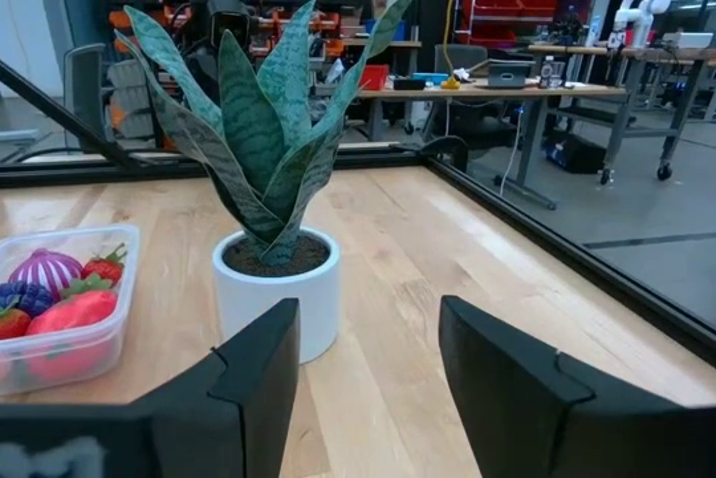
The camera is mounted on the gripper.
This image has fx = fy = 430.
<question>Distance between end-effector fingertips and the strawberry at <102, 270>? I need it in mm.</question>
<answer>I'd put it at 323 mm.</answer>
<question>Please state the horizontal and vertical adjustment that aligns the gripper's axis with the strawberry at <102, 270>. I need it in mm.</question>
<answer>The gripper should go 201 mm to the left and 95 mm down.</answer>
